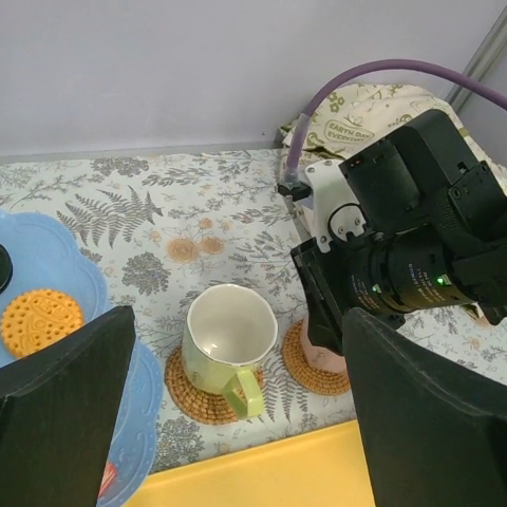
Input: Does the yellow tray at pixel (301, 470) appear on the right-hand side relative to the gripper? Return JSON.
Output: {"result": true}
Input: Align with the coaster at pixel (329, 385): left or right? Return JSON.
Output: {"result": "right"}
